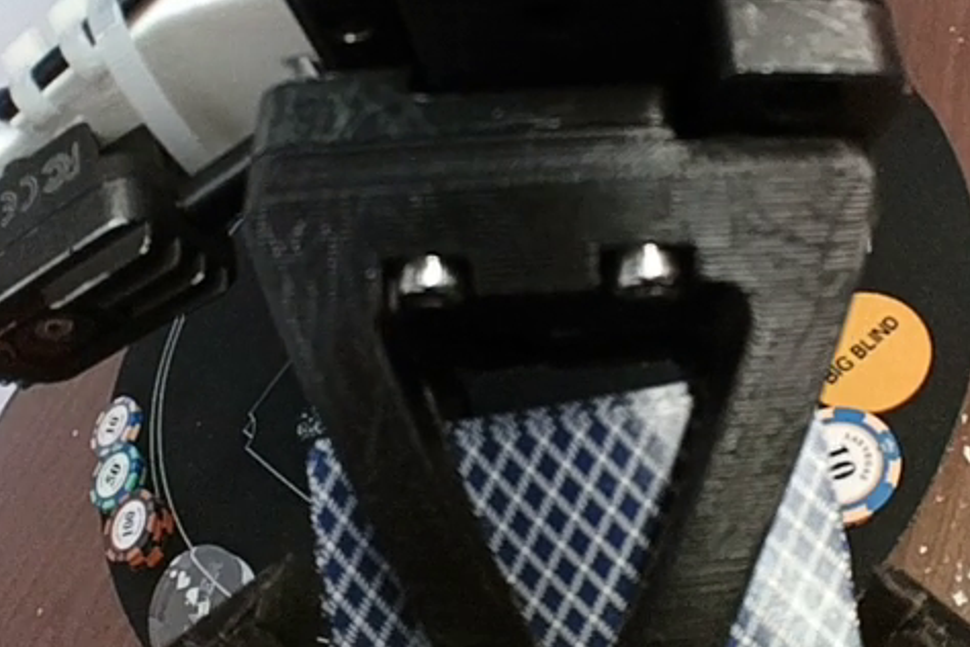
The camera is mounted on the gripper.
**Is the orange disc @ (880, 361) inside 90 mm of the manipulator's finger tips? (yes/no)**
no

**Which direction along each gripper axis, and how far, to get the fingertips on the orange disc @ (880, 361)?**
101 mm right; 35 mm down; 121 mm forward

